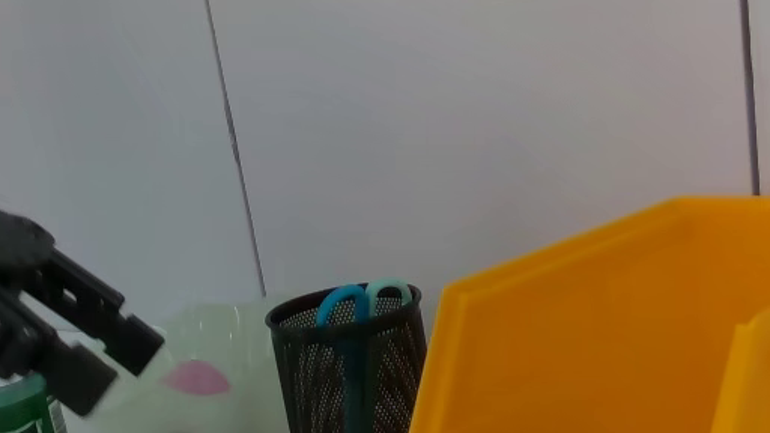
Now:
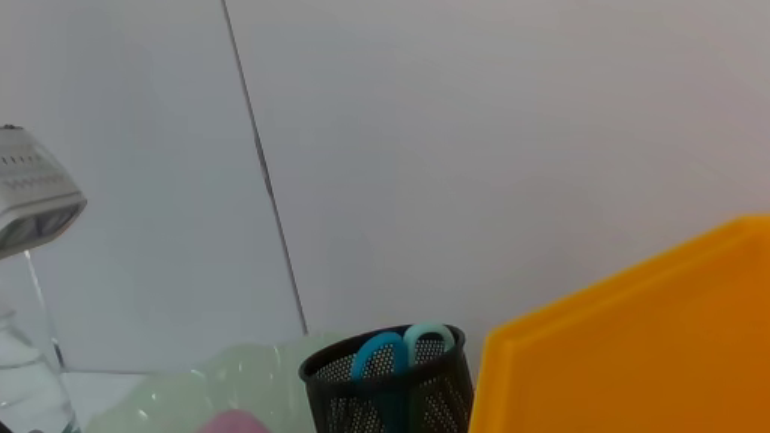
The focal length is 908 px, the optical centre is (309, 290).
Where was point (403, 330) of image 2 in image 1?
[364, 285]
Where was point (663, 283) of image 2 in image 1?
[604, 249]
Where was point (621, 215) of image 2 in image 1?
[568, 191]
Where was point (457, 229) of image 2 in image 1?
[415, 199]
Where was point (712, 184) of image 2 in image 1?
[652, 164]
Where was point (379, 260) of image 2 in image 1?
[339, 227]
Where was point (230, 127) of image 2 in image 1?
[199, 91]
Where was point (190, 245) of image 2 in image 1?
[153, 206]
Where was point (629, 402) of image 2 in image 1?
[567, 356]
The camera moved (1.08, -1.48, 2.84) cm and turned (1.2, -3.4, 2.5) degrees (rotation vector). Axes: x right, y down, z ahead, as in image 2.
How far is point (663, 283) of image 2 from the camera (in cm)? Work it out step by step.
Same point in image 1: (604, 249)
Lens distortion: small
Corrected for the turn = (604, 249) rotated by (-1.2, 3.4, -2.5) degrees = (663, 253)
Disparity in y = 253 - 283 = -30 px
Pixels from centre = 253 - 290 = -37 px
Depth = (focal length × move down - pixels from centre × move ahead) / disparity = (908 × (-1.48) - (-37) × 2.84) / (-30) = (-1343.84 - (-105.08)) / (-30) = -1238.76 / (-30) = 41.3 cm
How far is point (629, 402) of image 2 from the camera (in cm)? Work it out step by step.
Same point in image 1: (567, 356)
Lens distortion: small
Corrected for the turn = (567, 356) rotated by (-1.2, 3.4, -2.5) degrees = (630, 364)
Disparity in y = 364 - 402 = -38 px
Pixels from centre = 364 - 290 = 74 px
Depth = (focal length × move down - pixels from centre × move ahead) / disparity = (908 × (-1.48) - 74 × 2.84) / (-38) = (-1343.84 - 210.16) / (-38) = -1554 / (-38) = 40.9 cm
